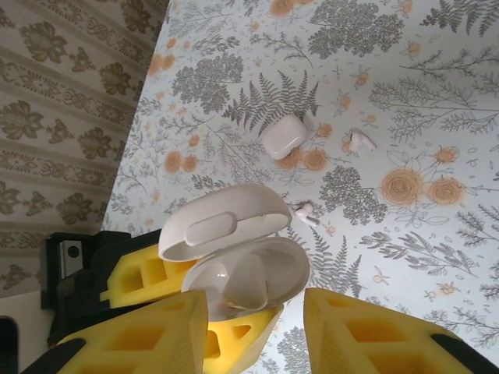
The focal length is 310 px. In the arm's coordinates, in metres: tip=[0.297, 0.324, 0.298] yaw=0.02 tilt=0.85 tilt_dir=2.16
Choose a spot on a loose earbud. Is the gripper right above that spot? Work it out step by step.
Loose earbud: pixel (360, 140)
Where the gripper would land: (257, 302)
Gap right in the image ≈ -0.013 m (measured parallel to the ground, though from here the point appears right of the landing spot)
Gap up in the image ≈ 0.149 m
Image right, in the arm's axes = (cos(yaw), sin(yaw)) = (cos(0.02), sin(0.02)) = (1.000, 0.020)
Image up, in the arm's axes = (-sin(yaw), cos(yaw)) = (-0.020, 1.000)
Move = gap right × image right + gap up × image up = -0.013 × (1.000, 0.020) + 0.149 × (-0.020, 1.000) = (-0.016, 0.149) m
Goal = tip + move = (0.297, 0.324) + (-0.016, 0.149) = (0.281, 0.473) m
Distance to move = √((-0.016)² + 0.149²) = 0.150 m
Lined up (within 0.02 m)? 0.150 ≥ 0.02, so no
